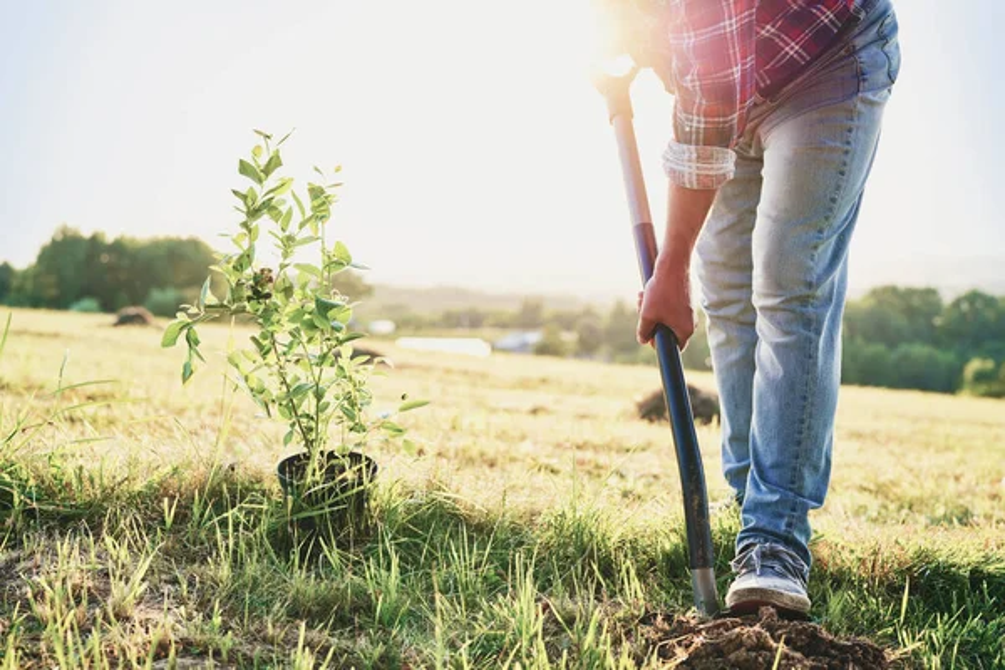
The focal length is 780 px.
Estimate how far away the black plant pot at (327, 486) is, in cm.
259.0
